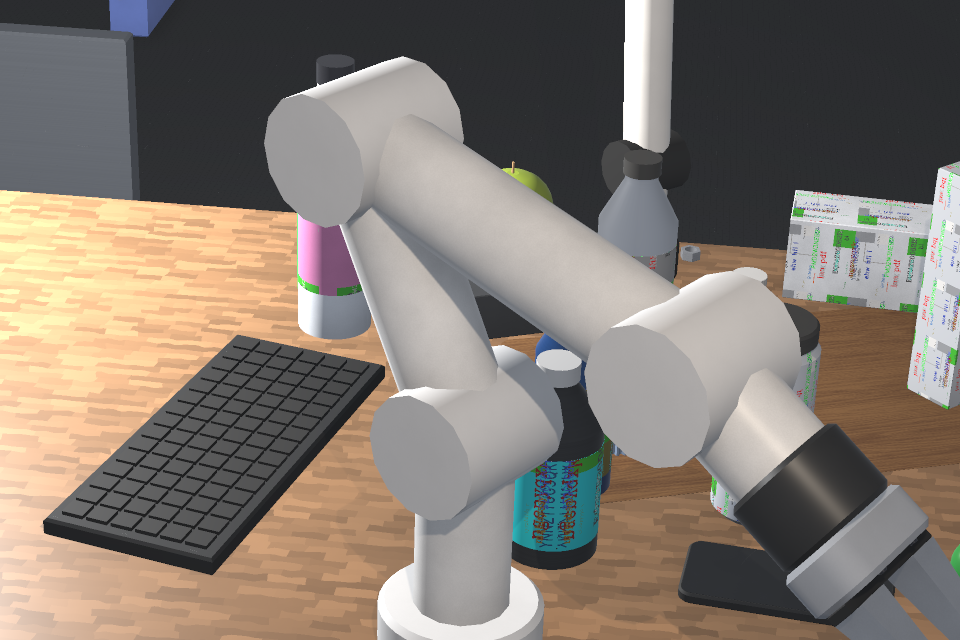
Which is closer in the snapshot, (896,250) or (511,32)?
(896,250)

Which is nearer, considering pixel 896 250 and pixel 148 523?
pixel 148 523

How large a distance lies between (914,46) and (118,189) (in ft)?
6.276

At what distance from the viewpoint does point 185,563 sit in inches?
56.56

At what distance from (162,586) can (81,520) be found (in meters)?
0.085

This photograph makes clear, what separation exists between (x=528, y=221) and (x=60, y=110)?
6.661 ft

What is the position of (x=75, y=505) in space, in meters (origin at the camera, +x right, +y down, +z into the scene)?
(-0.281, 0.129, 1.476)

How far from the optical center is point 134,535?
1.450m

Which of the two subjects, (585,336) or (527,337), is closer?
(585,336)

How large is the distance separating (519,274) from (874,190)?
2613 mm

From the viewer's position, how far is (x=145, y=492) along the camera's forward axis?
1494 mm

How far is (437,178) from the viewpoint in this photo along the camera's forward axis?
3.980 feet

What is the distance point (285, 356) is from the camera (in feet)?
5.508

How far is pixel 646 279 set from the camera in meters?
1.155

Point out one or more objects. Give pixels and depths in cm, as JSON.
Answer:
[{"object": "keyboard", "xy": [216, 454], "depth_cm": 154.3}, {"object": "nut", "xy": [690, 253], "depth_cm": 189.3}]

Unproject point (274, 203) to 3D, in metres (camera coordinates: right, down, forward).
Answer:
(-0.345, -0.195, 3.563)

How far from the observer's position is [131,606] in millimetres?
1400

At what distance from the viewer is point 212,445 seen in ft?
5.107
